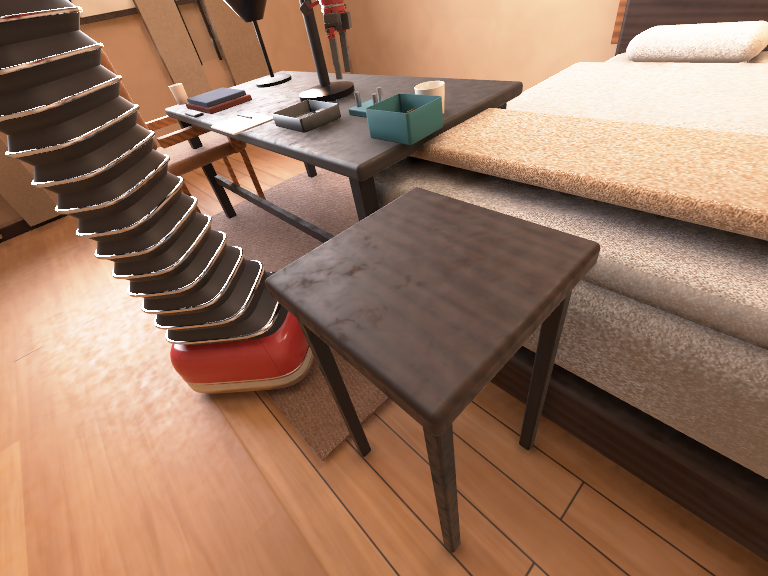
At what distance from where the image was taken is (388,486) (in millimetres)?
1077

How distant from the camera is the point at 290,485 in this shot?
112.5 cm

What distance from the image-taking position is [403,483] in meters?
1.077

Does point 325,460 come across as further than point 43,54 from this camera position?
Yes

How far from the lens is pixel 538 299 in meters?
0.534

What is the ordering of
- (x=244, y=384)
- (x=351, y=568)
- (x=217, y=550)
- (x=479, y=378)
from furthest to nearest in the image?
(x=244, y=384)
(x=217, y=550)
(x=351, y=568)
(x=479, y=378)

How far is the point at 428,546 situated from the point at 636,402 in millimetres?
639

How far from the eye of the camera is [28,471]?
1313mm

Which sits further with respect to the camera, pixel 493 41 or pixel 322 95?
pixel 493 41

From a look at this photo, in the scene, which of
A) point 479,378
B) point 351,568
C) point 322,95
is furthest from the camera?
point 322,95

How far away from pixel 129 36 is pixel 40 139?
123.76 inches

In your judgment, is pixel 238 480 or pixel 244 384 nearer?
pixel 238 480

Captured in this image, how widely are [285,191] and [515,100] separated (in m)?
1.800

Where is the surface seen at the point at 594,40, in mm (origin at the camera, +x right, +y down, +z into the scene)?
(1522, -1789, 2583)

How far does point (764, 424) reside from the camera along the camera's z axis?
0.616 m

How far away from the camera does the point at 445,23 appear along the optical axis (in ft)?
10.893

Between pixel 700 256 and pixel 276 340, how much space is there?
117.4 cm

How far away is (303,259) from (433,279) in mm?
271

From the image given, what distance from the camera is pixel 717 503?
752mm

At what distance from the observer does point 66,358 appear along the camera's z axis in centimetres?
174.8

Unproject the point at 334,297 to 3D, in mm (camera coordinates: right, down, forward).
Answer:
(-85, 16, 613)

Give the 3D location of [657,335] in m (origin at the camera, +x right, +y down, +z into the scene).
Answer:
(0.528, 0.092, 0.690)

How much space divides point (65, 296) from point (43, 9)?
1.947m
